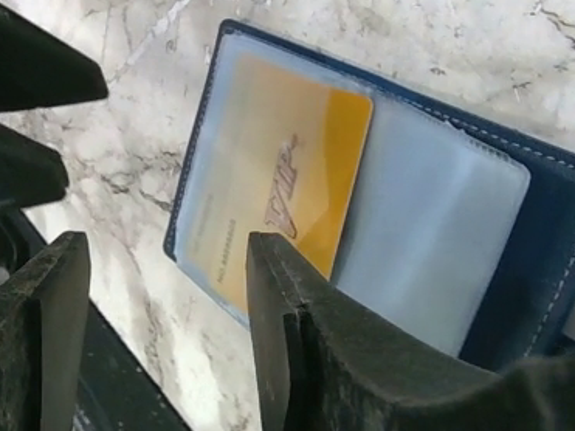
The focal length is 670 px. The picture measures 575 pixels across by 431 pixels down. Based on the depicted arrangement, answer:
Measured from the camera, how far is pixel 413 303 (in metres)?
0.186

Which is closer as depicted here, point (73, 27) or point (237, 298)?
point (237, 298)

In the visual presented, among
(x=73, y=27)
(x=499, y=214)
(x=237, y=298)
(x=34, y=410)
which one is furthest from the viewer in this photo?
(x=73, y=27)

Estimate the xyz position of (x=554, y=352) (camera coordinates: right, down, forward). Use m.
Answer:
(0.063, 0.032, 0.172)

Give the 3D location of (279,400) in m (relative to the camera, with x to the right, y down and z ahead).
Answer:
(-0.002, 0.029, 0.110)

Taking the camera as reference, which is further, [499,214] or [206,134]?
[206,134]

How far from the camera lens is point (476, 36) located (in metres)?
0.185

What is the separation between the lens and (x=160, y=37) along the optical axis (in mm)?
301

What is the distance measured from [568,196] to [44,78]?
146mm

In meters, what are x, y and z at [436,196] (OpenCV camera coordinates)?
(0.038, -0.005, 0.181)

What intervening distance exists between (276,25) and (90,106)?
0.504 ft

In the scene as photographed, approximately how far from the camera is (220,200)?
0.249 m

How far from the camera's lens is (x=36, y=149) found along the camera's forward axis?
0.164 metres

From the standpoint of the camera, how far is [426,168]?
0.183 meters

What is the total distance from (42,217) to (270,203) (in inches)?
9.15

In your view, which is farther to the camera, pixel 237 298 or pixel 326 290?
pixel 237 298

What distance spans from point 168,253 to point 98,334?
97 millimetres

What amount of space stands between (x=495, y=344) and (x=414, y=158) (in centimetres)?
5.1

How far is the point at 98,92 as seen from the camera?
0.200 m

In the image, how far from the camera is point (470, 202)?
0.566ft

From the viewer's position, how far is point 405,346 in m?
0.087

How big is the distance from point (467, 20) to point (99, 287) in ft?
0.786

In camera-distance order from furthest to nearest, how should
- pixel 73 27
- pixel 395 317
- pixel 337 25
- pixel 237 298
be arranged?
pixel 73 27, pixel 237 298, pixel 337 25, pixel 395 317
